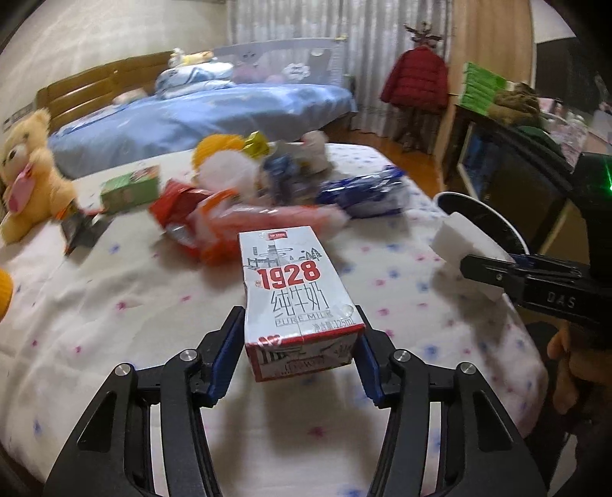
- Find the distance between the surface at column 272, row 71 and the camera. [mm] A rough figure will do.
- 1732 millimeters
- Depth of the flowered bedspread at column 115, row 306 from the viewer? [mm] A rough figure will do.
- 150 millimeters
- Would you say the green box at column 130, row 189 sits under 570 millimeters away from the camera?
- Yes
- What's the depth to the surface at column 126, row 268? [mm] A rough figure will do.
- 179 millimeters
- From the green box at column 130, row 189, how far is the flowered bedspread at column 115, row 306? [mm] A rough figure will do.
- 167 millimeters
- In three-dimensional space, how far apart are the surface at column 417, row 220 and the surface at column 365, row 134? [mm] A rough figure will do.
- 2517 millimeters
